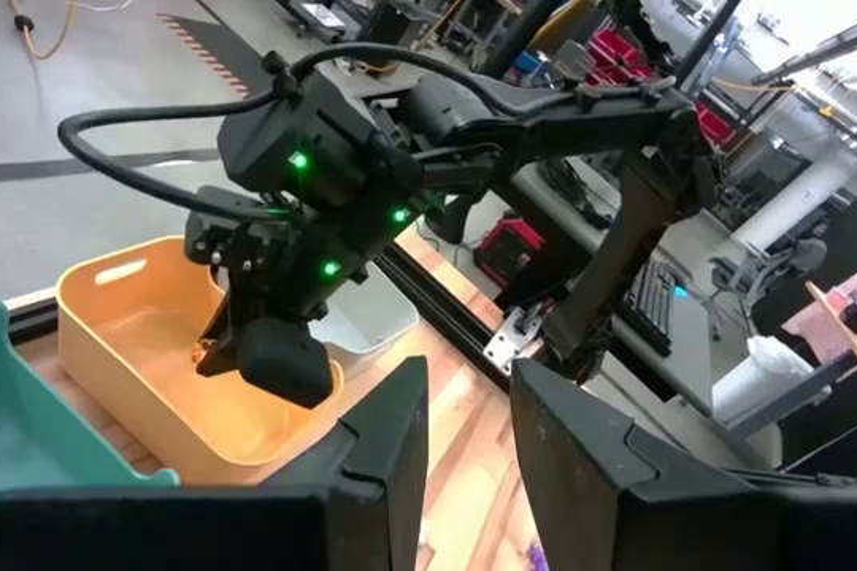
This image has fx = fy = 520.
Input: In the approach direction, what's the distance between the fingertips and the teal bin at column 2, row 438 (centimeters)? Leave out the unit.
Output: 18.5
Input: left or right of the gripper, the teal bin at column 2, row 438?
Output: left
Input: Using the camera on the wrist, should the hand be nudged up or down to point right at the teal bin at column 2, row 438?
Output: down
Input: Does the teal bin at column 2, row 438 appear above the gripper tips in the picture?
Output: no
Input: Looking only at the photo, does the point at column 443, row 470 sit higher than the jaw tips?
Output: no
